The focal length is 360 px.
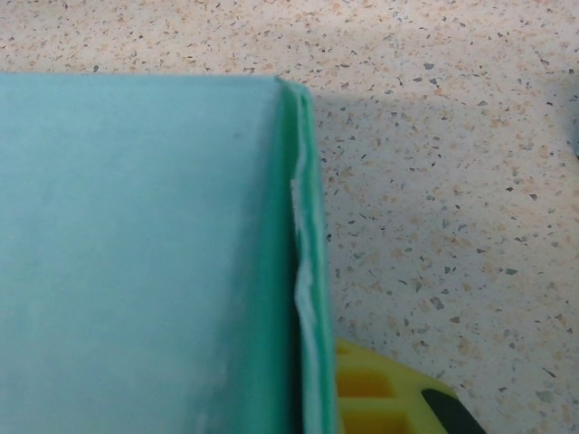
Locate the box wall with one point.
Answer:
[303, 272]

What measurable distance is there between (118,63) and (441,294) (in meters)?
0.193

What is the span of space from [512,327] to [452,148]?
0.070 meters

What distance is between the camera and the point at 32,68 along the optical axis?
195 millimetres

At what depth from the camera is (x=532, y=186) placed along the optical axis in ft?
0.434

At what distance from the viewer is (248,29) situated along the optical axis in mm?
183

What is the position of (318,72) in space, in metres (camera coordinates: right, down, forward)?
(0.013, -0.070, 0.166)

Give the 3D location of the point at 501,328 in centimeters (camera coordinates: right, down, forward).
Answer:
(7.0, 3.6, 11.6)

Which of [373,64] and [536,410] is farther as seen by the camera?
[373,64]

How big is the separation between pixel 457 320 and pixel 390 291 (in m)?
0.024

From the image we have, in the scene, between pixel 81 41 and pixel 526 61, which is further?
pixel 81 41

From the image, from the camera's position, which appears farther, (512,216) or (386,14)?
(386,14)

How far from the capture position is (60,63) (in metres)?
0.194

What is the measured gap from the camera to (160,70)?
0.181 m

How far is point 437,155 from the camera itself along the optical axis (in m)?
0.142

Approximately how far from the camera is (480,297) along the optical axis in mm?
121

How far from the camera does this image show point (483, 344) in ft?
0.379

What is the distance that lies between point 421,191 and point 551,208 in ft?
0.152
